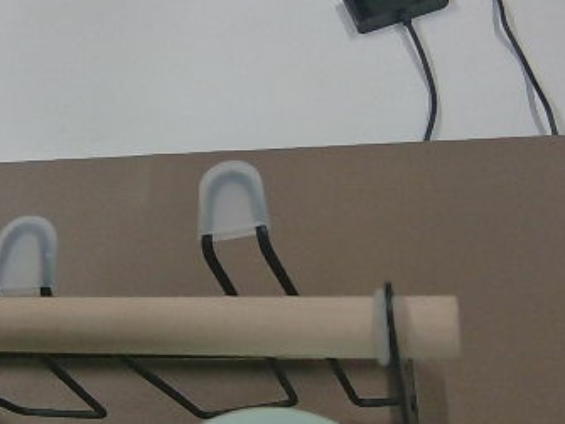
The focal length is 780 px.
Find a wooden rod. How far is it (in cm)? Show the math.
Position in the image: (215, 325)
Endpoints: (30, 300), (30, 350)
Apparent size = 350 − 300 = 50 px
True size ≈ 1.4 cm
Depth = focal length × true size ÷ apparent size = 780 × 1.4 ÷ 50 = 21.8 cm
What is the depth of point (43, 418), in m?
0.39
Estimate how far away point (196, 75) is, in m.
0.66
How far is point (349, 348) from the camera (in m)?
0.20
